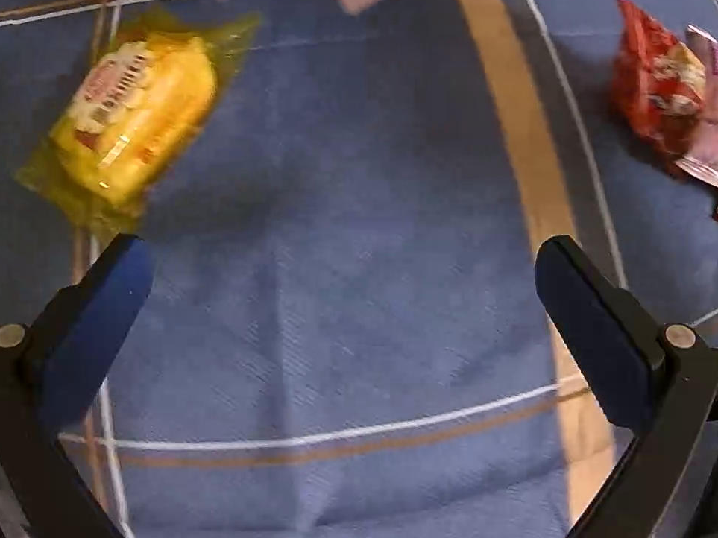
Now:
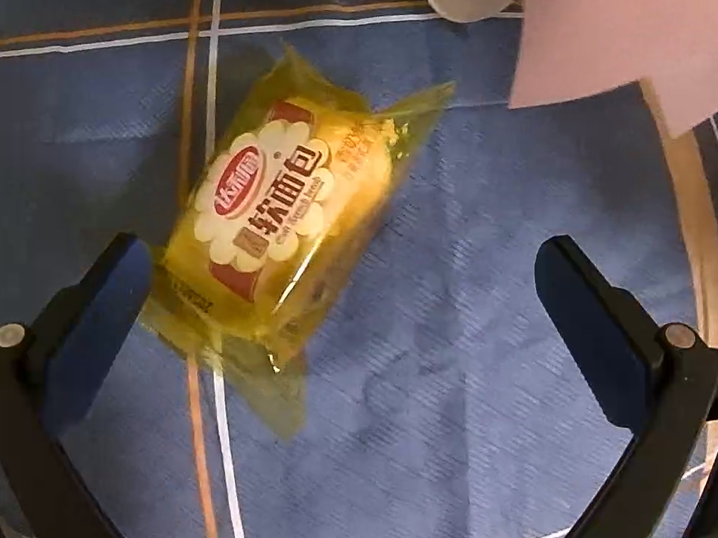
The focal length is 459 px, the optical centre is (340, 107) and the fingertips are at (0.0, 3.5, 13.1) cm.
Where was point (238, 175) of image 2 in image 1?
[100, 77]
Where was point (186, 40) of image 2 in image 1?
[98, 9]
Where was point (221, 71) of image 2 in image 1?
[120, 28]
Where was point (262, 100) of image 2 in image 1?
[126, 35]
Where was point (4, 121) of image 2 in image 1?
out of view
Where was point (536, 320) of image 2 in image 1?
[344, 210]
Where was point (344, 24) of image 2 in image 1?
out of view
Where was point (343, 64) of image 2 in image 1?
[204, 17]
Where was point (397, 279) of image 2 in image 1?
[225, 167]
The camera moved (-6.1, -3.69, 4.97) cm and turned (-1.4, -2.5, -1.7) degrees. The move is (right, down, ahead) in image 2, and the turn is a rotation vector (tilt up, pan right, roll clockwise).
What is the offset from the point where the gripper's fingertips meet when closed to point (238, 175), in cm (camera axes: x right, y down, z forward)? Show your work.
Same point in image 1: (100, 77)
Lens distortion: large, but it mostly cancels out here
Corrected for the turn = (100, 77) rotated by (1.4, 2.5, 1.7) degrees = (126, 60)
Parallax in y = 60 - 175 = -115 px
Pixels from centre = 60 - 107 = -47 px
Depth = (focal length × move down - pixels from centre × move ahead) / parallax = (459 × (-3.69) - (-47) × 4.97) / (-115) = (-1693.71 - (-233.59)) / (-115) = -1460.12 / (-115) = 12.7 cm
Right of the camera = (x - centre x) × depth / focal length = (238 - 340) × 12.7 / 459 = -2.8 cm
Down from the camera = (y - centre y) × depth / focal length = (175 - 107) × 12.7 / 459 = 1.9 cm
From the fingertips = (right, down, depth) - fingertips = (-2.8, 1.9, 12.7) - (0.0, 3.5, 13.1) = (-2.8, -1.6, -0.4) cm
Is that point where the fingertips would close? maybe
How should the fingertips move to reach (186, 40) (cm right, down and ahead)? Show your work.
Same point in image 1: (98, 9)
Lens distortion: too large to triangulate
Depth ≈ 18.6 cm
Right of the camera ≈ -6.6 cm
Down from the camera ≈ -2.9 cm
From the fingertips = (right, down, depth) - fingertips = (-6.6, -2.9, 18.6) - (0.0, 3.5, 13.1) = (-6.6, -6.4, 5.5) cm
Is that point where the fingertips would close? no
